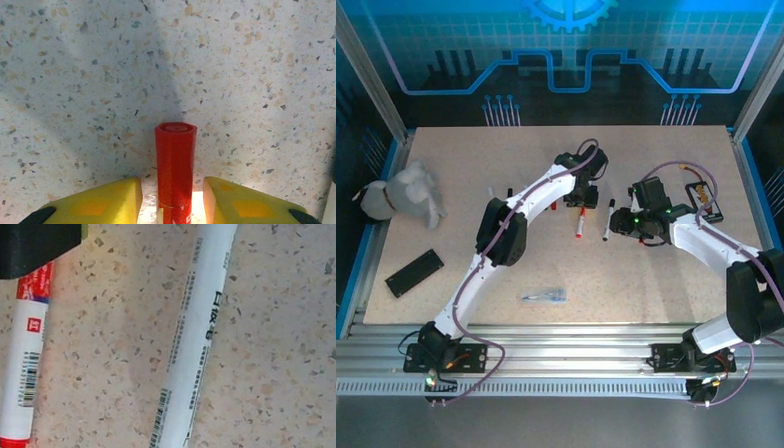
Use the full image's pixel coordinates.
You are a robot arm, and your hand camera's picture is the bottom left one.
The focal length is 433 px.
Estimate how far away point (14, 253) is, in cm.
12.9
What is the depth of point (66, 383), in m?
0.201
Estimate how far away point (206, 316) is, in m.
0.160
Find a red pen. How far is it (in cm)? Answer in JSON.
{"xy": [26, 369], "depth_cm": 20.1}
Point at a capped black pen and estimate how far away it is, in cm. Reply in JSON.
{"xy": [195, 331], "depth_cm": 16.0}
